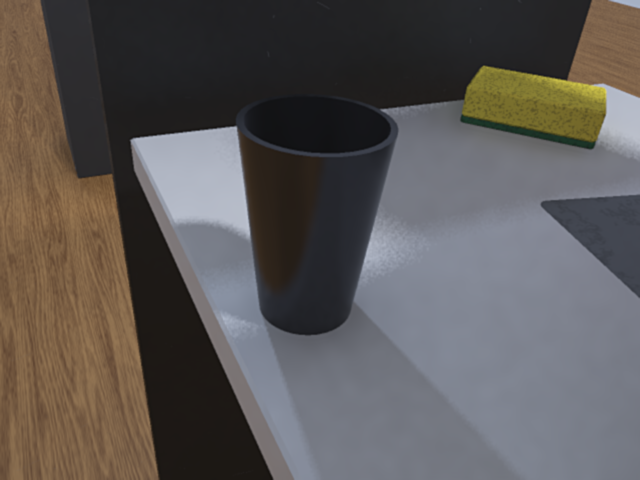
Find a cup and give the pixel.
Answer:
[312, 202]

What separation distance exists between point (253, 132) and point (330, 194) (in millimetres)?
53

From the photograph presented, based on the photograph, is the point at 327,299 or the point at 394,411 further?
the point at 327,299

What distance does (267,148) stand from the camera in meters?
0.207

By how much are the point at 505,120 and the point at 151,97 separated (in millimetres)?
304

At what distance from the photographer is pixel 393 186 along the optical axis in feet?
1.293

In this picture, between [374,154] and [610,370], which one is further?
[610,370]

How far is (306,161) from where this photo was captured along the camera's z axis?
0.669ft

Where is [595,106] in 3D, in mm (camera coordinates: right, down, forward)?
(226, -110, 464)

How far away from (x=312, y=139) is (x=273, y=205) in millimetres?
56

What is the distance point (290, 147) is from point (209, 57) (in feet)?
0.854

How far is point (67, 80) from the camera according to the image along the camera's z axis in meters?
1.572

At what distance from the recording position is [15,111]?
2.134 meters

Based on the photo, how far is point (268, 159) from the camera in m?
0.209

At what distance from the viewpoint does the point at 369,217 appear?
9.24 inches

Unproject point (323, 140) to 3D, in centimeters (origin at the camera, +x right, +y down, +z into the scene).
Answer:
(0.2, -4.7, 26.4)

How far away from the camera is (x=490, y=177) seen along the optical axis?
0.416 m

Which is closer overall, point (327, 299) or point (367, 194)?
point (367, 194)
